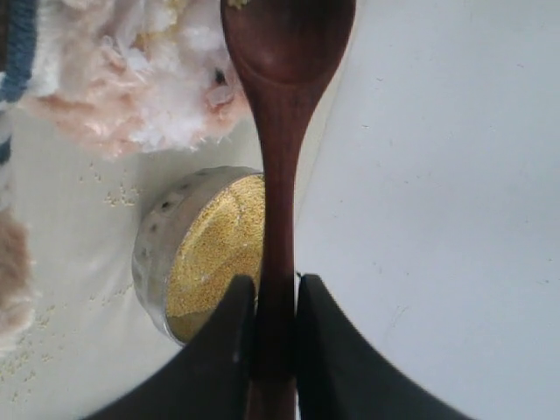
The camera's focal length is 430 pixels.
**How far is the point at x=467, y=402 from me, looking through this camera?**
~44.2 cm

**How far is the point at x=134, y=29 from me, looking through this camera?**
~12.0 cm

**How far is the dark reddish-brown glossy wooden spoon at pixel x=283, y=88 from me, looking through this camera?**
~11.0 cm

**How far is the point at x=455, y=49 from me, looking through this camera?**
~44.1 cm

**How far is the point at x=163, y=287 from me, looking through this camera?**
~26.8 cm

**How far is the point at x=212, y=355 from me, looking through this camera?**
~7.8 cm

